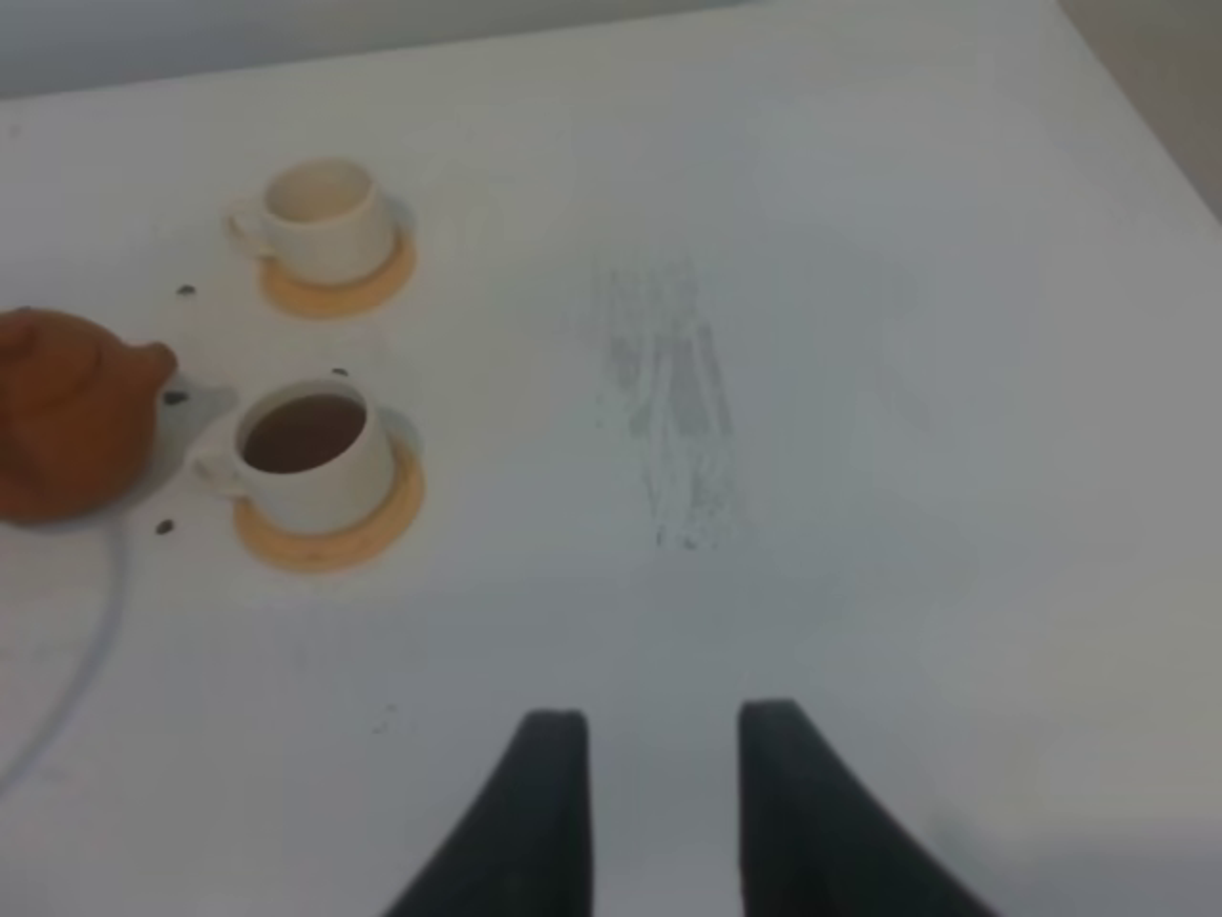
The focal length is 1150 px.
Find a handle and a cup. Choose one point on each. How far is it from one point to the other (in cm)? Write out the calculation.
Handle: pixel (243, 228), depth ~ 51.4 cm
Cup: pixel (319, 218), depth ~ 52.1 cm
Offset in the image plane ~ 3.3 cm
Depth offset = 52.1 - 51.4 = 0.7 cm
Straight-line distance = sqrt(offset in the image plane**2 + depth offset**2) = sqrt(3.3**2 + 0.7**2) = 3.4 cm
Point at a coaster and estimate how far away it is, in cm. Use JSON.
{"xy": [354, 545], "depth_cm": 42.1}
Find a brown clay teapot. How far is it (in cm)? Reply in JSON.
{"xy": [79, 390], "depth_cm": 39.6}
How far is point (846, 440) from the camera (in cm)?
44.1
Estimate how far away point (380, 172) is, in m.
0.586
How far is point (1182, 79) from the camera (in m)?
0.573
